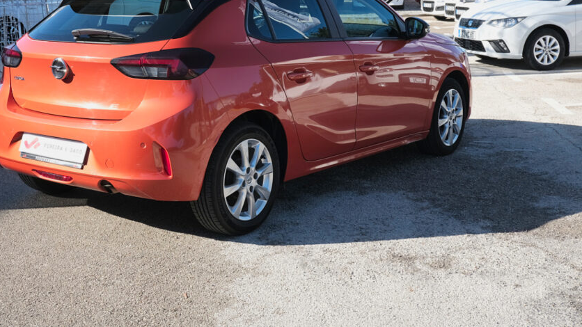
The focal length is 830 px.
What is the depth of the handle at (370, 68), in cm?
526.8
